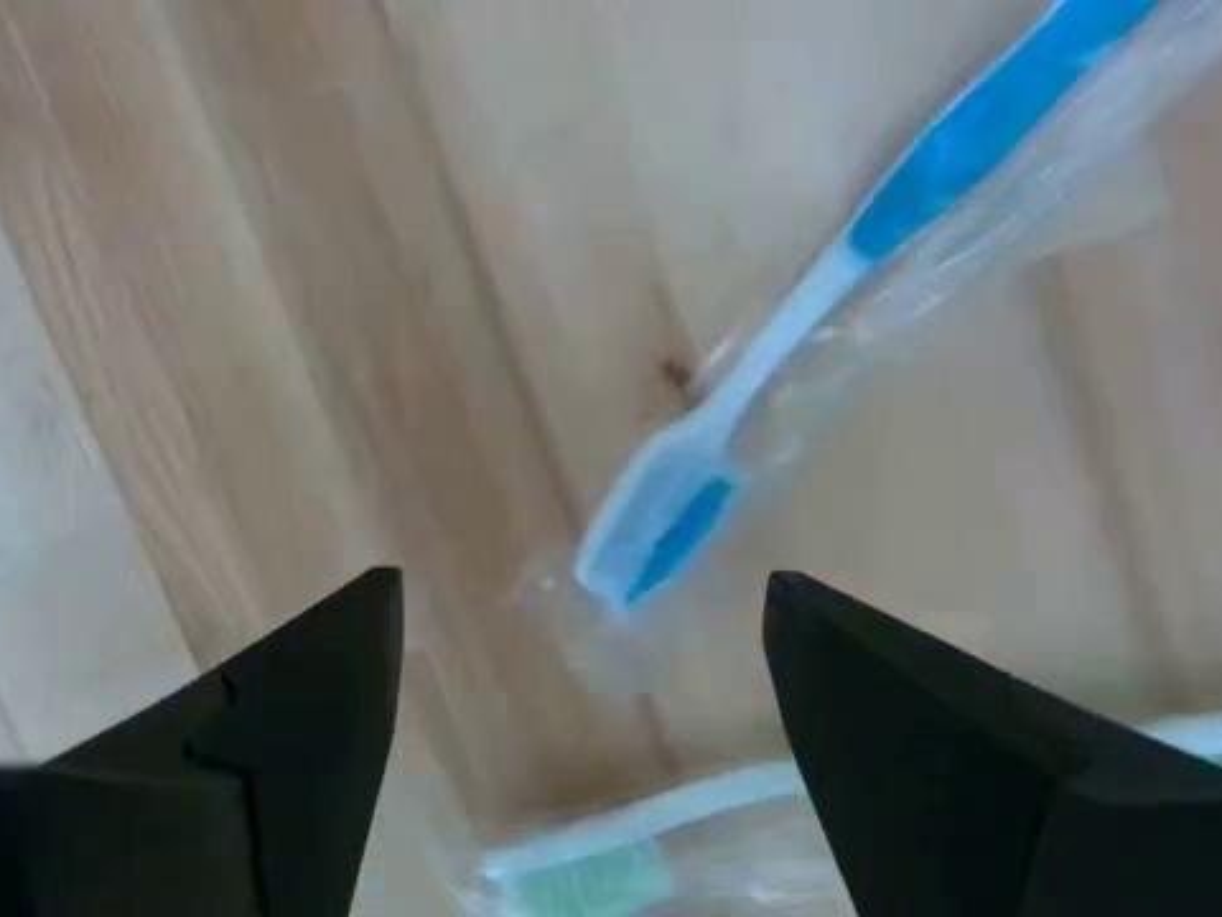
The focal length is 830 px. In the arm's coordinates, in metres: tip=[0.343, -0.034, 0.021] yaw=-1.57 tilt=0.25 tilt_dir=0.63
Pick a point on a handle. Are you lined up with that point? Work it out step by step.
Handle: pixel (978, 131)
Going straight down, the gripper lands at: (593, 555)
Gap right in the picture ~ 0.051 m
Gap up in the picture ~ 0.063 m
Picture right, in the arm's axes = (cos(yaw), sin(yaw)) = (cos(-1.57), sin(-1.57)) = (0.001, -1.000)
Picture up, in the arm's axes = (-sin(yaw), cos(yaw)) = (1.000, 0.001)
Move = gap right * picture right + gap up * picture up = 0.051 * (0.001, -1.000) + 0.063 * (1.000, 0.001) = (0.063, -0.051) m
Goal = tip + move = (0.343, -0.034) + (0.063, -0.051) = (0.406, -0.085) m
Distance to move = sqrt(0.063**2 + (-0.051)**2) = 0.081 m
Lined up (within 0.02 m)? 0.081 >= 0.02, so no
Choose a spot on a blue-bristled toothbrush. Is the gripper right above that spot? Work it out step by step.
Blue-bristled toothbrush: pixel (673, 495)
Going straight down, the gripper lands at: (593, 555)
Gap right in the picture ~ 0.012 m
Gap up in the picture ~ 0.010 m
Picture right, in the arm's axes = (cos(yaw), sin(yaw)) = (cos(-1.57), sin(-1.57)) = (0.001, -1.000)
Picture up, in the arm's axes = (-sin(yaw), cos(yaw)) = (1.000, 0.001)
Move = gap right * picture right + gap up * picture up = 0.012 * (0.001, -1.000) + 0.010 * (1.000, 0.001) = (0.010, -0.012) m
Goal = tip + move = (0.343, -0.034) + (0.010, -0.012) = (0.353, -0.046) m
Distance to move = sqrt(0.010**2 + (-0.012)**2) = 0.016 m
Lined up (within 0.02 m)? 0.016 < 0.02, so yes
